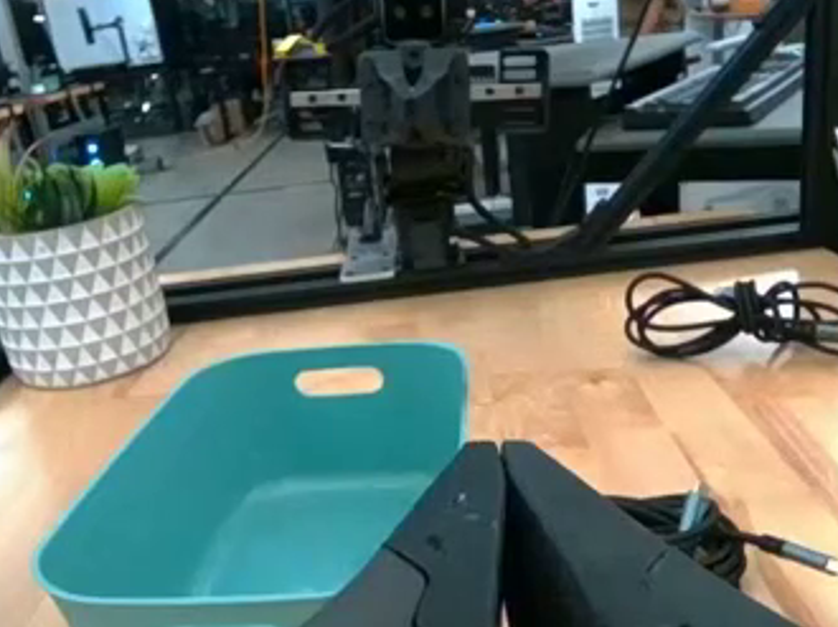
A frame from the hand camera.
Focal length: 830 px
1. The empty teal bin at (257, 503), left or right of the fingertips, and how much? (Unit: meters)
left: 0.100m
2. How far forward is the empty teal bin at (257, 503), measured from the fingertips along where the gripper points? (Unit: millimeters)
296mm
